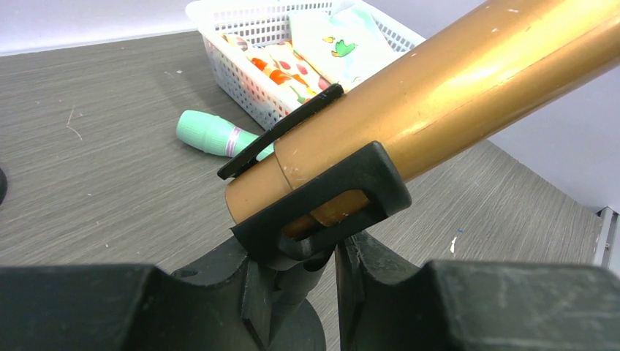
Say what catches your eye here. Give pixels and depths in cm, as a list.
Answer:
- stand [322, 197]: 8.0 cm

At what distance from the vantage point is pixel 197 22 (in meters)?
0.376

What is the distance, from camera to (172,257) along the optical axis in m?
0.288

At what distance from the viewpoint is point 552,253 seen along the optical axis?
0.423m

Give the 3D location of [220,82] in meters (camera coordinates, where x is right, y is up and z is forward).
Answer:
(-0.129, 0.137, 0.456)

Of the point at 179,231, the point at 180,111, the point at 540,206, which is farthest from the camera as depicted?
the point at 540,206

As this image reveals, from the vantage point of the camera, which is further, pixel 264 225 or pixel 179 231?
pixel 179 231

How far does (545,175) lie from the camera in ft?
1.818

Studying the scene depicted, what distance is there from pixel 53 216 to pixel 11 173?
0.069m

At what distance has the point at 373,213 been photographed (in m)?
0.083

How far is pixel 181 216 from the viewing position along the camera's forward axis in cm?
31.8

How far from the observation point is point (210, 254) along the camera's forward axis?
0.091 m

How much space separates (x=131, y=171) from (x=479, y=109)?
0.351m

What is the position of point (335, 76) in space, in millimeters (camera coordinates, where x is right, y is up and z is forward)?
(39, 156, 487)

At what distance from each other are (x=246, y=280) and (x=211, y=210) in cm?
25.8

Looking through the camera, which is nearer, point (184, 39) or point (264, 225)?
point (264, 225)

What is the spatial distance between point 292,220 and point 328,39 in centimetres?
52.0

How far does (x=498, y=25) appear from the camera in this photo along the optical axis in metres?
0.074
